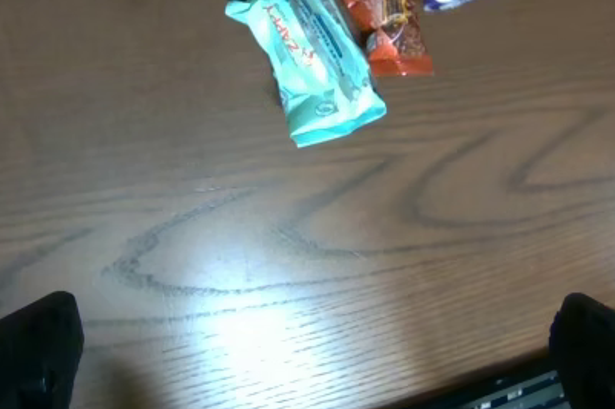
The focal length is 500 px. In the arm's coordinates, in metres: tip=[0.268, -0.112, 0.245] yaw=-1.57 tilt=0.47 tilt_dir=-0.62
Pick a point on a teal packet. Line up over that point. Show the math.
Teal packet: pixel (332, 100)
Spot straight below the gripper: (206, 164)
Error right in the picture ≈ 0.075 m
Error up in the picture ≈ 0.044 m
Picture right, in the arm's axes = (cos(yaw), sin(yaw)) = (cos(-1.57), sin(-1.57)) = (0.001, -1.000)
Picture up, in the arm's axes = (-sin(yaw), cos(yaw)) = (1.000, 0.001)
Move = error right × picture right + error up × picture up = 0.075 × (0.001, -1.000) + 0.044 × (1.000, 0.001) = (0.044, -0.075) m
Target = tip + move = (0.268, -0.112) + (0.044, -0.075) = (0.312, -0.187) m
Length of the move = √(0.044² + (-0.075)²) = 0.087 m
Lined up already (within 0.02 m)? 0.087 ≥ 0.02, so no
